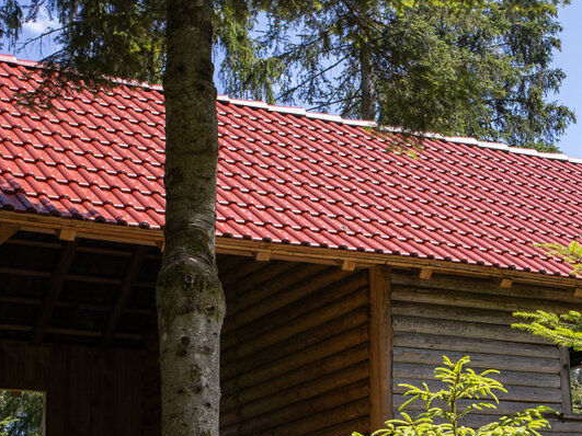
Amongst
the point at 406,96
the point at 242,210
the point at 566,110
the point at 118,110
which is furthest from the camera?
the point at 566,110

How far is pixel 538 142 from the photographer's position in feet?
86.0

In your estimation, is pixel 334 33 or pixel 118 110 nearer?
pixel 334 33

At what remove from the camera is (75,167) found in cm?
1089

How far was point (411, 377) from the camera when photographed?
11.1m

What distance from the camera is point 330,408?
38.5 feet

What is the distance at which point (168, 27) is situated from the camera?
314 inches

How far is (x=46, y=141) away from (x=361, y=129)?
18.4ft

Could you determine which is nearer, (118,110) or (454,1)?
(454,1)

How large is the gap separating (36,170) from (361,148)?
5.61 m

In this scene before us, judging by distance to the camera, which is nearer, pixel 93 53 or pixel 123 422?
pixel 93 53

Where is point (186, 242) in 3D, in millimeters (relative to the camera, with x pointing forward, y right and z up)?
(7289, -697, -174)

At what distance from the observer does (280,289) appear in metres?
12.9

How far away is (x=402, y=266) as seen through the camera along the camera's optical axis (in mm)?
11093

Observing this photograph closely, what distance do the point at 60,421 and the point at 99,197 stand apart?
6.06 meters

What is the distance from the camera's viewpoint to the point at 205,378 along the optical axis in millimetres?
6990

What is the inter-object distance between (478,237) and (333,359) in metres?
2.28

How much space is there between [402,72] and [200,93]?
7.54 ft

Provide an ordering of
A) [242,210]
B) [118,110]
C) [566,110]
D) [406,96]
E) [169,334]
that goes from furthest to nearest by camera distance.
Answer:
1. [566,110]
2. [118,110]
3. [242,210]
4. [406,96]
5. [169,334]

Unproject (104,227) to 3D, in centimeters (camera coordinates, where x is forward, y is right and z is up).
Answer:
(955, -162, -9)

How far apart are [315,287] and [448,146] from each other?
17.5ft

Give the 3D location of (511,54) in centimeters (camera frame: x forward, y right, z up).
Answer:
(2640, 562, 418)

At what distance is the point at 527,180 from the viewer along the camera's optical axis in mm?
15710
